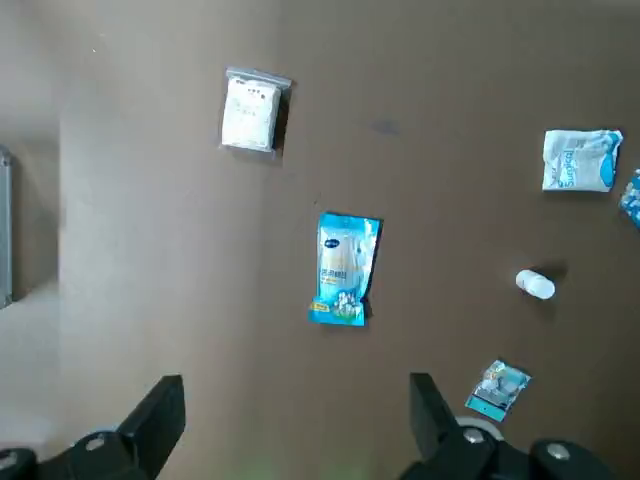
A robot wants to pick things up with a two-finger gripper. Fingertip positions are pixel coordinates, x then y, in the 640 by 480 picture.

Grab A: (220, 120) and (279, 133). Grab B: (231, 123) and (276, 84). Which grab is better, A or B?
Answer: A

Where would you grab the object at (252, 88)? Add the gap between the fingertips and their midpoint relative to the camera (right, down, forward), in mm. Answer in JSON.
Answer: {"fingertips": [[221, 107], [282, 118]], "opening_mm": 90, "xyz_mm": [-101, -189, 566]}

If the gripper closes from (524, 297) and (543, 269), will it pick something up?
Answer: Yes

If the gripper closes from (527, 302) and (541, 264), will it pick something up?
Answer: Yes

